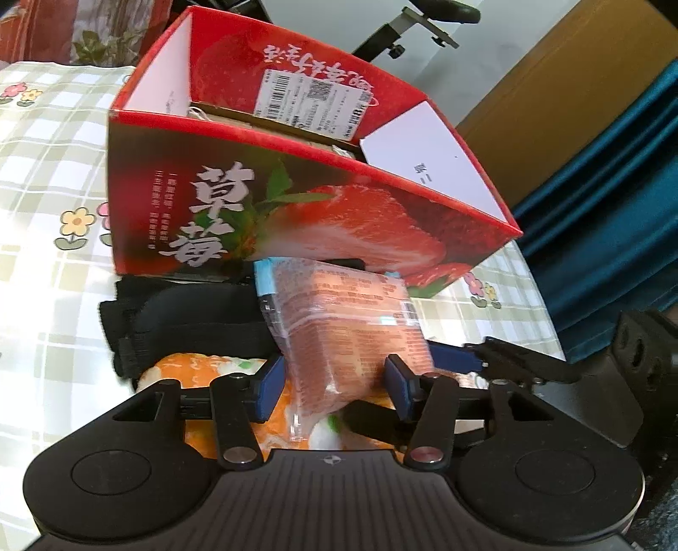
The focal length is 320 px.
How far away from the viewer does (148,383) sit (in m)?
0.13

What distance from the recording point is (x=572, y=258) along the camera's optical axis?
663mm

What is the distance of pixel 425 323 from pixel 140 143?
0.29m

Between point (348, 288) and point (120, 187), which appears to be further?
point (348, 288)

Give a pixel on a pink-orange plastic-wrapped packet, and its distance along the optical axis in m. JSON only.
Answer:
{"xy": [348, 322], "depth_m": 0.165}

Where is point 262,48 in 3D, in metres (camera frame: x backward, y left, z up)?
(-0.249, 0.072, 0.242)

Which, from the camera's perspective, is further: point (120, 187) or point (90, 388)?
point (90, 388)

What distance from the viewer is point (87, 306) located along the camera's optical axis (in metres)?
0.16

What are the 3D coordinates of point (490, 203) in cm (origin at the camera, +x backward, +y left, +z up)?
(-26.7, -14.9, 7.9)

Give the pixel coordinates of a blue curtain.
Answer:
(615, 191)

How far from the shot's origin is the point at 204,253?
184 mm

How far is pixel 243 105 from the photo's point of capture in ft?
1.00

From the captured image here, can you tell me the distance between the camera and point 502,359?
191 millimetres

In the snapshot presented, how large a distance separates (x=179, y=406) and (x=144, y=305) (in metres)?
0.09

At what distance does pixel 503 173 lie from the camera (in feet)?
2.42

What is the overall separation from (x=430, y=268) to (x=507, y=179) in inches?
27.14

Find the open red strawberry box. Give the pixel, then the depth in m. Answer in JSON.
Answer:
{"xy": [318, 212], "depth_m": 0.174}

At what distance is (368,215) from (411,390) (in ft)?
0.37

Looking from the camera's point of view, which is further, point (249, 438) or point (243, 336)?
point (243, 336)

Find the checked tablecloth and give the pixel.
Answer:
(51, 178)

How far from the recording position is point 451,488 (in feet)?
0.16
